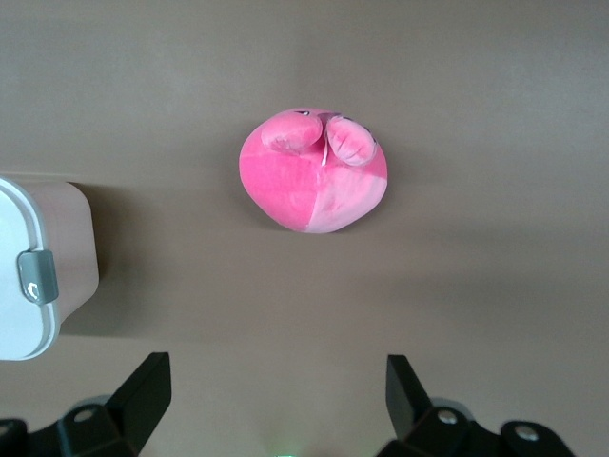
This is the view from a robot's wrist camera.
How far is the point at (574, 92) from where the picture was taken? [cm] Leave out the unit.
49.1
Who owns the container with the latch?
Can't tell from the photo.
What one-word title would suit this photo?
Plush
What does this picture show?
A round pink plush object and a white container with a grey latch sit on a plain greyish surface, with two black gripper fingers at the bottom edge.
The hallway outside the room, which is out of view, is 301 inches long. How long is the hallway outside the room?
The hallway is 301 inches long.
